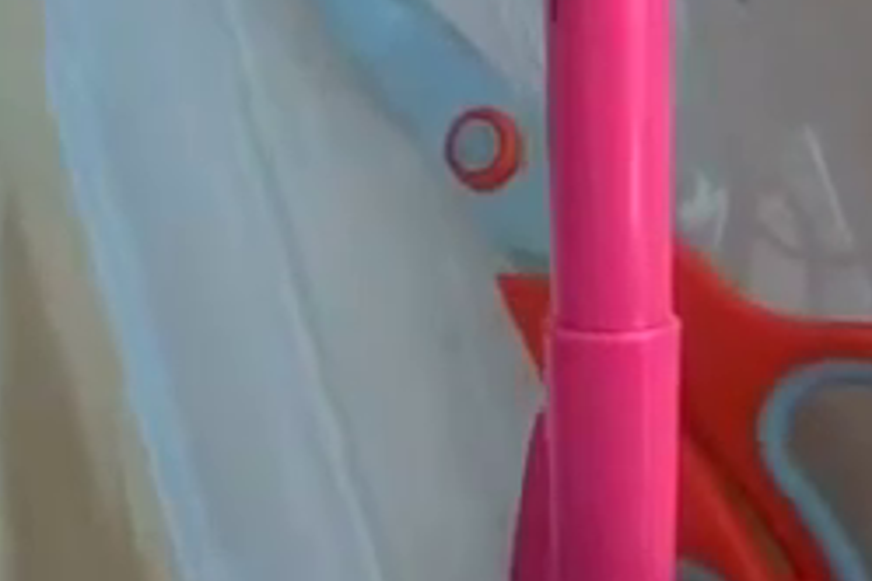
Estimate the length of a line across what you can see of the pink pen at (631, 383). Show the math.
Physical size ≈ 1.1 cm
Endpoints: (548, 383), (677, 383)
Size in pixels = 677 - 548 = 129 px
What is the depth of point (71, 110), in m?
0.182
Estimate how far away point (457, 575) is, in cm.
16.5
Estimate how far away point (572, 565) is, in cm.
9.8
